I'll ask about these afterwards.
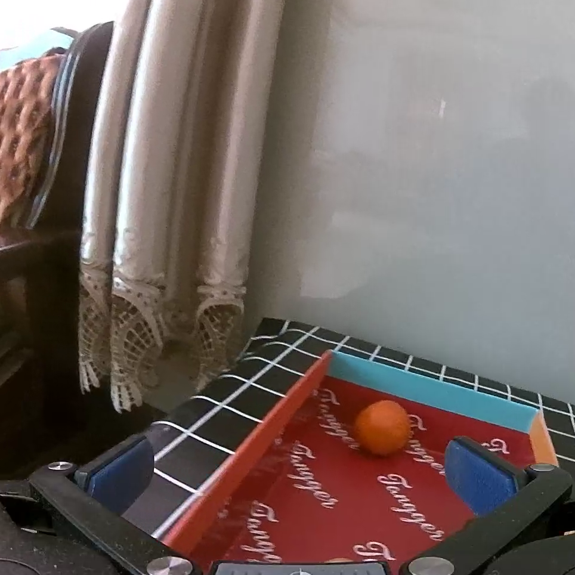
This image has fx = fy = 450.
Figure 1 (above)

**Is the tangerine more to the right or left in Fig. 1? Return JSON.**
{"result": "right"}

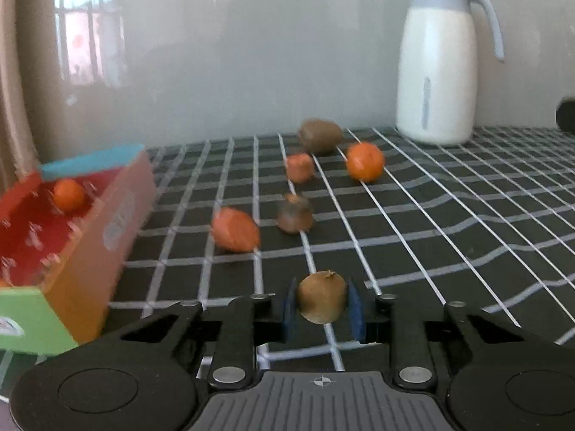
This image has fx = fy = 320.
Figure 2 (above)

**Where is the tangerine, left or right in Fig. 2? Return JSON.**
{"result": "left"}

